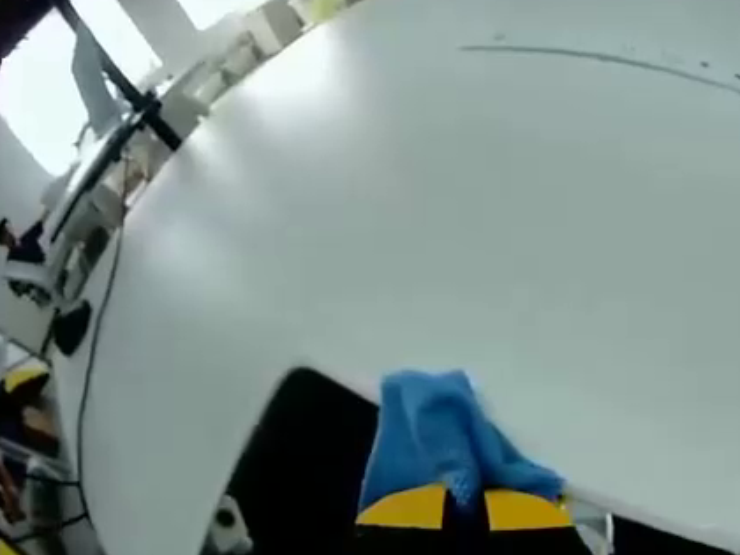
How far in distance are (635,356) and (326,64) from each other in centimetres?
50.3

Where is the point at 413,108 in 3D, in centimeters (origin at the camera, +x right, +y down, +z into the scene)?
(3.0, -14.1, 28.6)

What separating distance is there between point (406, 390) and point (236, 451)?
0.121 metres

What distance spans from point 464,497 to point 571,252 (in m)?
0.122

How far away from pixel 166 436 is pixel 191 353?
0.203 ft

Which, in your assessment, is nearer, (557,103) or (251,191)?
(557,103)

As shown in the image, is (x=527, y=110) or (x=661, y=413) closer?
(x=661, y=413)

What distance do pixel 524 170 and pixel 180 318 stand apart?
0.270 m

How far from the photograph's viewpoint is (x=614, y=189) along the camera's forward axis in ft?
0.539

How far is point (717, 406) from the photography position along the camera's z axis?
90 mm

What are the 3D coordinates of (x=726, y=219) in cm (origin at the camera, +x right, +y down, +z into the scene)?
(17.8, -3.8, 12.4)

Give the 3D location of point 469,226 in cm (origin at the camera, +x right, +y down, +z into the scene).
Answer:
(5.2, -2.8, 19.1)

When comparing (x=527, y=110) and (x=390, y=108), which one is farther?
(x=390, y=108)

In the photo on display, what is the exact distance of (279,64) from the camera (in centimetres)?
58.5

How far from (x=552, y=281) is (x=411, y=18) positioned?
1.636 feet

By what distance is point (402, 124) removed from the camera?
0.277 meters

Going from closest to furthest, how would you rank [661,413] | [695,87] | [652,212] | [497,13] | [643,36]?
[661,413], [652,212], [695,87], [643,36], [497,13]

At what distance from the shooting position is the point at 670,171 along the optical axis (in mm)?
154

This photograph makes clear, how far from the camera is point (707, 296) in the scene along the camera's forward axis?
11.3 centimetres

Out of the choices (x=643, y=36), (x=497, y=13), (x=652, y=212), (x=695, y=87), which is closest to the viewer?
(x=652, y=212)

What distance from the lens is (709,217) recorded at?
0.426 ft

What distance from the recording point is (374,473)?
0.119 metres

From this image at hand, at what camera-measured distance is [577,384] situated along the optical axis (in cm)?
12.5
